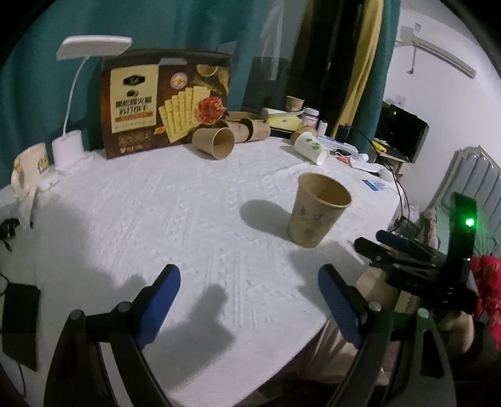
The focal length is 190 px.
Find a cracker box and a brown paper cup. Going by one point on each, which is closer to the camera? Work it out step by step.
Cracker box: pixel (165, 97), depth ~ 35.9 cm
Brown paper cup: pixel (316, 213), depth ~ 21.1 cm
Compare the depths: 21.1 < 35.9
Closer: brown paper cup
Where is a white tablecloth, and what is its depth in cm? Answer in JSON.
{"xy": [125, 219], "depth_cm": 23.4}
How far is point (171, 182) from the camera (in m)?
0.323
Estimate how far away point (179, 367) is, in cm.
11.7
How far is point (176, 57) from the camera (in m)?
0.307
